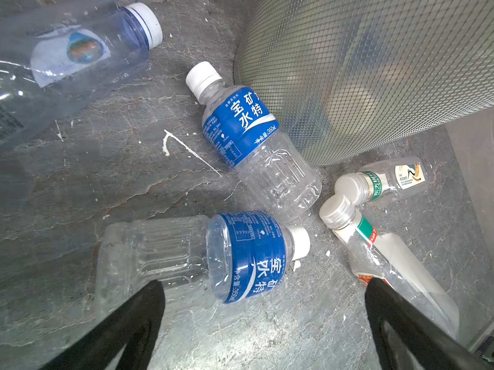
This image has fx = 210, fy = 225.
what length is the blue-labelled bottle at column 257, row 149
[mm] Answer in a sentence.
In real life, the blue-labelled bottle at column 257, row 149 is about 160 millimetres long.
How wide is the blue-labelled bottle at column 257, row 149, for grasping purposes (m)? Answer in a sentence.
The blue-labelled bottle at column 257, row 149 is roughly 0.060 metres across.
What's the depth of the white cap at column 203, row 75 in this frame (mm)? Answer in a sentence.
From the viewpoint of this photo, the white cap at column 203, row 75 is 190 millimetres away.
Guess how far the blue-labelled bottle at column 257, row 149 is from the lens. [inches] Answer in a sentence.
In camera coordinates, the blue-labelled bottle at column 257, row 149 has a depth of 7.3 inches.
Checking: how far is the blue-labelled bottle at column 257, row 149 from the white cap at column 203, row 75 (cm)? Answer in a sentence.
Measured in 3D, the distance from the blue-labelled bottle at column 257, row 149 to the white cap at column 203, row 75 is 8.1 centimetres.
